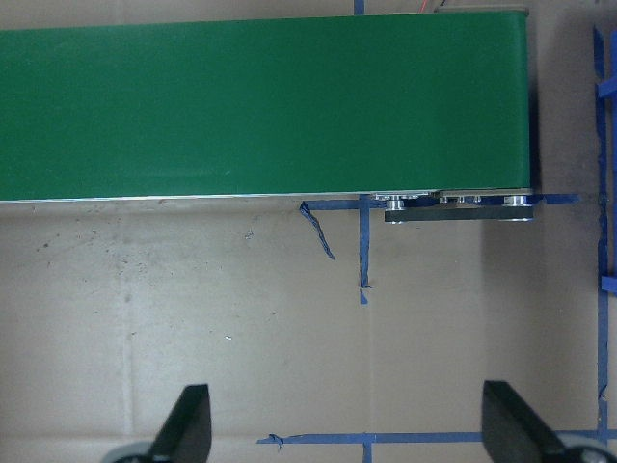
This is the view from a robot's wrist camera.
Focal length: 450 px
Verify: point (105, 429) has smaller depth from the camera than point (270, 89). Reply YES or NO. NO
Verify: point (490, 352) has smaller depth from the camera than point (92, 184). Reply YES or NO. NO
Verify: point (328, 40) has smaller depth from the camera than point (586, 307). Reply YES or NO. YES
I'd like the distance from the camera to point (514, 240). Tell me briefly. It's 454 millimeters away.
How far does point (514, 240) sit from point (328, 40)? Tell me briefly. My estimate is 267 millimeters.
